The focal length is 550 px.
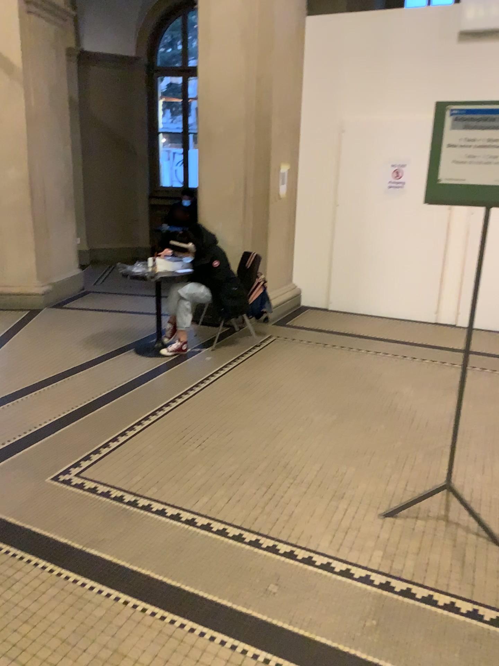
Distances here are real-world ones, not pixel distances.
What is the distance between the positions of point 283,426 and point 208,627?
1.63 meters

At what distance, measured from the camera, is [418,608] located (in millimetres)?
2014

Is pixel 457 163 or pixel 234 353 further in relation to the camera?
pixel 234 353

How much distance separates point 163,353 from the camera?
14.9 ft

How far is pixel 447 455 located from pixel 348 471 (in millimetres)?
517

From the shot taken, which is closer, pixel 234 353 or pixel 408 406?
pixel 408 406

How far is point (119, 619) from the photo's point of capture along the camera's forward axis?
1.93 m

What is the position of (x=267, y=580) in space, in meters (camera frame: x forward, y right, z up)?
(2.14, 0.07, -0.99)

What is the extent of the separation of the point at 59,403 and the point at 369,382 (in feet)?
7.32

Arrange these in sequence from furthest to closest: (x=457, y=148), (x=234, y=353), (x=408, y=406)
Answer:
(x=234, y=353) → (x=408, y=406) → (x=457, y=148)

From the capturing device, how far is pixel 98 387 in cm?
394

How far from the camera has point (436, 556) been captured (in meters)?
2.29

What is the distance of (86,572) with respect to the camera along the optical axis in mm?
2150

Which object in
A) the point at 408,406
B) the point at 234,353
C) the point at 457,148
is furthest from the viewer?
the point at 234,353

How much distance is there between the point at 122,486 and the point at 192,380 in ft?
4.78

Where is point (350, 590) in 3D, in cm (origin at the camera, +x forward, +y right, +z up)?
(210, 39, -101)

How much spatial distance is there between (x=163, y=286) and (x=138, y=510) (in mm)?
2410

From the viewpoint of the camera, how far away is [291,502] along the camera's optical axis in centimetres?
265

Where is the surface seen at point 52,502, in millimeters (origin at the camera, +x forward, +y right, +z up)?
(2598, -925, -830)

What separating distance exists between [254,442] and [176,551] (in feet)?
3.39

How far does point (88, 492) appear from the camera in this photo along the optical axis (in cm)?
268

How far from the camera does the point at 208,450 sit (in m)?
3.12
